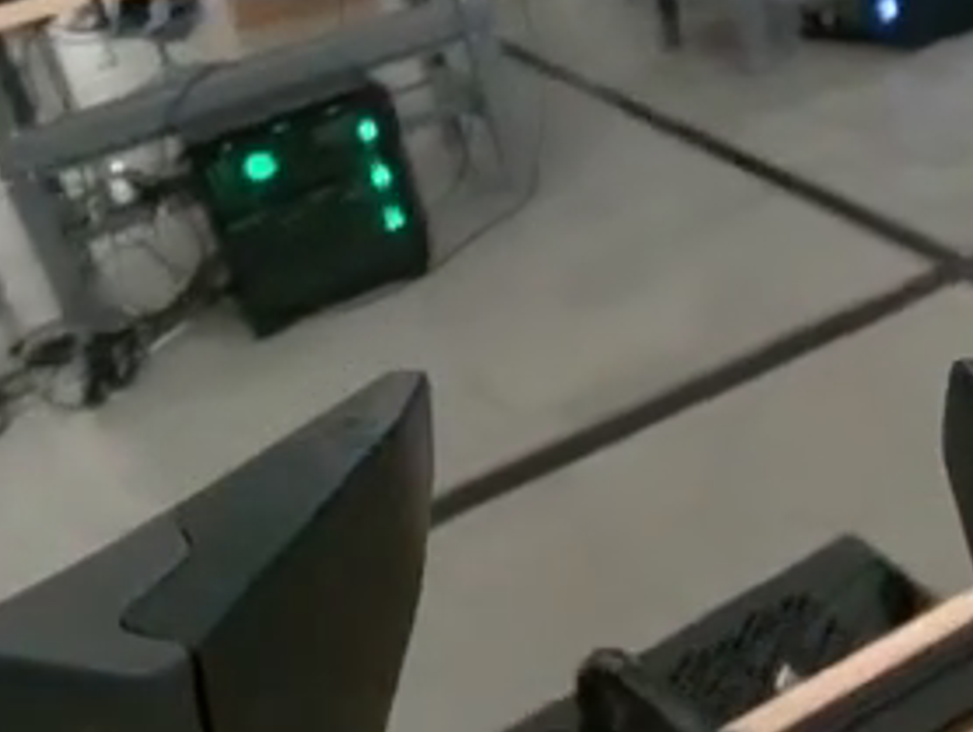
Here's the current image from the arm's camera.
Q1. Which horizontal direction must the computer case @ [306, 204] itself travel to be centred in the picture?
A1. right

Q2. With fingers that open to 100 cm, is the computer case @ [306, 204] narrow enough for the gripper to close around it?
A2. yes

